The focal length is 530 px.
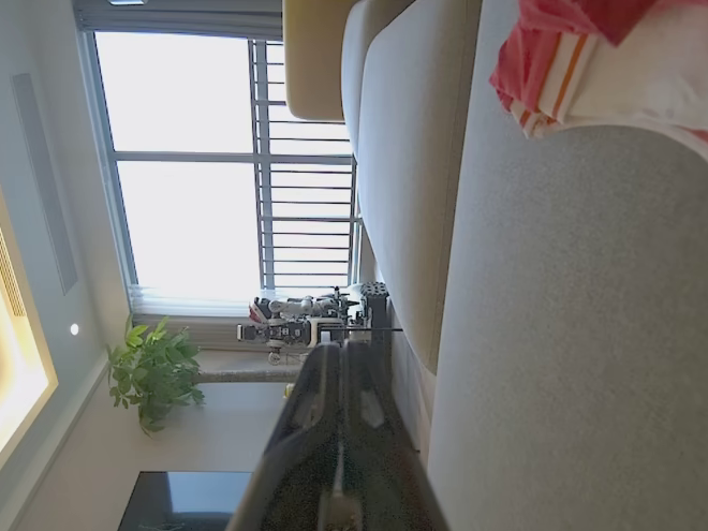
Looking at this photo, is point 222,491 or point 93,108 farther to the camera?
point 93,108

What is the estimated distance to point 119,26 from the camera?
11.749 ft

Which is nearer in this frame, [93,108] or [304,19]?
[304,19]

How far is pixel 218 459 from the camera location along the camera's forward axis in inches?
132.76

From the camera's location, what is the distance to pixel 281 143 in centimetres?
414.1

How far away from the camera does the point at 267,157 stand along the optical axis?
4173 millimetres

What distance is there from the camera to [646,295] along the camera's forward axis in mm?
190

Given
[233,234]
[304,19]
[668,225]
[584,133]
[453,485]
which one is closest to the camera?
[668,225]

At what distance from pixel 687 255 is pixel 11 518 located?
3725mm

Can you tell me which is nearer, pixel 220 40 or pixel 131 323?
pixel 220 40

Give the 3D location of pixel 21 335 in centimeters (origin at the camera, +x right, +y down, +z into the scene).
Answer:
(-222.8, 46.5, 341.9)

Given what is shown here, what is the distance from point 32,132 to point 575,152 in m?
4.084

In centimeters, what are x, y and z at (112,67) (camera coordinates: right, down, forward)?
(-172.8, -141.4, 382.7)

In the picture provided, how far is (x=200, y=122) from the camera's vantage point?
404.0 centimetres

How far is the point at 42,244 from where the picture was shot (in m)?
3.638

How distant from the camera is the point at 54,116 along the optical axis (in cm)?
373.8

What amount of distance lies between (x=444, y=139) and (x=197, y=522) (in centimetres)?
288.0

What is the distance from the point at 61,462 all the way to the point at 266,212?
2.371m

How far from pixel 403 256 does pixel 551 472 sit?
1.932ft

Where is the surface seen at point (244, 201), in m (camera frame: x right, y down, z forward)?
(-0.892, -0.516, 4.316)

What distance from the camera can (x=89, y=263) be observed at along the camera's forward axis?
4229 millimetres

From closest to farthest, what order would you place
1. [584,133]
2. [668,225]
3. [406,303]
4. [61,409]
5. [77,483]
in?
[668,225], [584,133], [406,303], [77,483], [61,409]

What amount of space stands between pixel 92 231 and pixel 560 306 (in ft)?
14.571
